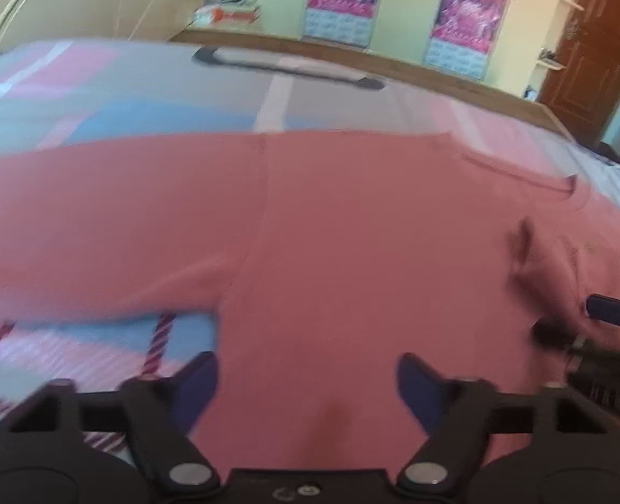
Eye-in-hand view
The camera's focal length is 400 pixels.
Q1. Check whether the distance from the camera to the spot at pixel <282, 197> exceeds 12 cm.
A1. yes

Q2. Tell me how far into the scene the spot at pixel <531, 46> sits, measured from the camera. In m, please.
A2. approx. 2.005 m

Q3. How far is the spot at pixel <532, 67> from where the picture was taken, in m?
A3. approx. 2.104 m

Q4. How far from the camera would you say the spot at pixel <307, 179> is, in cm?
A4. approx. 30.3 cm

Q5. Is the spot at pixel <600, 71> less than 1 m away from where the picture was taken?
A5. no

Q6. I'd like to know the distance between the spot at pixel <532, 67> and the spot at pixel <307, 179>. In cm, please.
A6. approx. 259.2 cm

